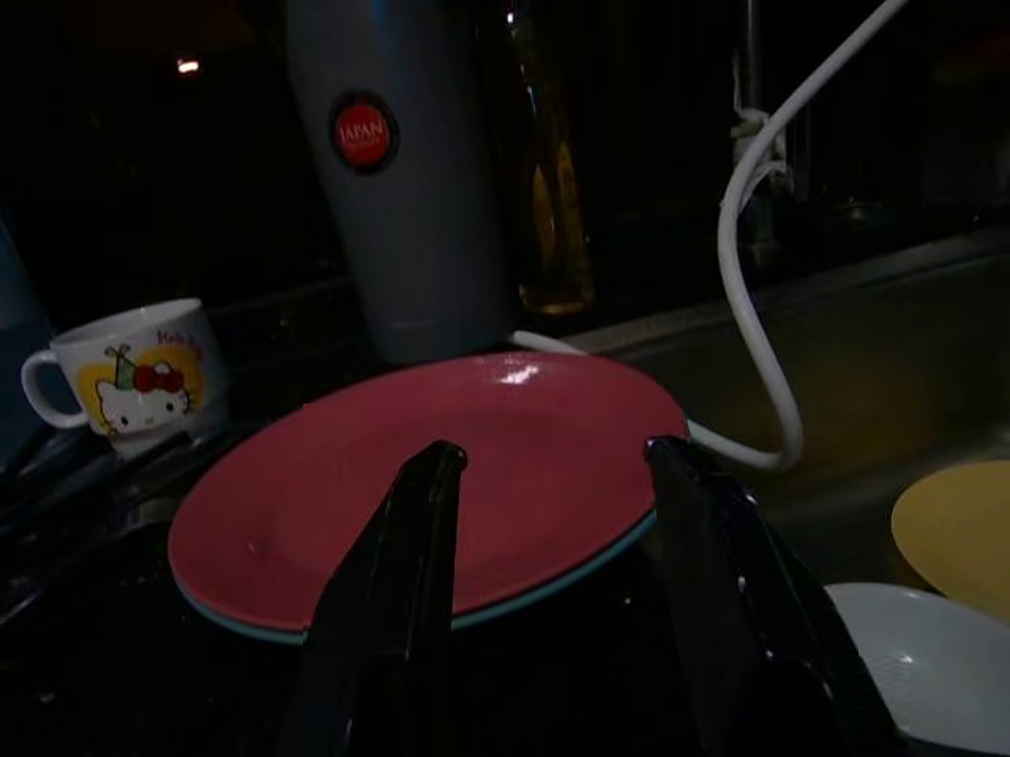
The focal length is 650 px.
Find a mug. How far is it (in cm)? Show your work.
Location: (145, 371)
Edge pixels: (39, 414), (217, 352)
Size in pixels = sqrt((217 - 39)^2 + (414 - 352)^2) = 188 px
Actual size: about 11.2 cm
Distance from the camera = focal length * actual size / size in pixels = 650 * 11.2 / 188 = 38.7 cm
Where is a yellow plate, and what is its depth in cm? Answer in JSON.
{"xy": [952, 519], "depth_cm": 50.7}
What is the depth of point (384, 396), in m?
0.371
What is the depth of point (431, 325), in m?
0.446
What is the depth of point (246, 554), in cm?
25.4
